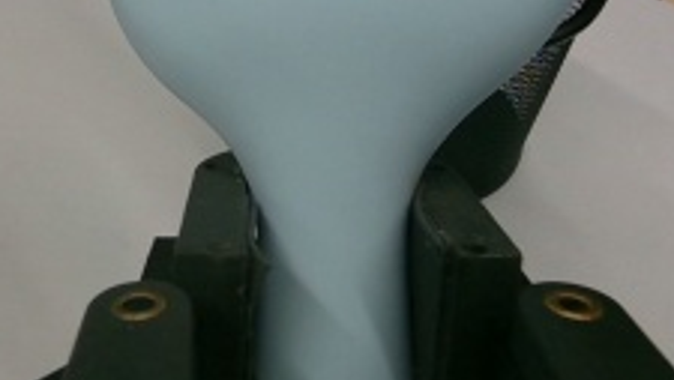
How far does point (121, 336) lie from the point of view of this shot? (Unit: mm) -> 62 millimeters
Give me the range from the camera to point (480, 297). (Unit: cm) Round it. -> 8 centimeters
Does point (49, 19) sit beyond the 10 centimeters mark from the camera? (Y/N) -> Y
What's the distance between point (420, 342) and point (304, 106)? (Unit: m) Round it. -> 0.03 meters
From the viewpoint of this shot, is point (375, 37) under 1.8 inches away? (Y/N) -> N
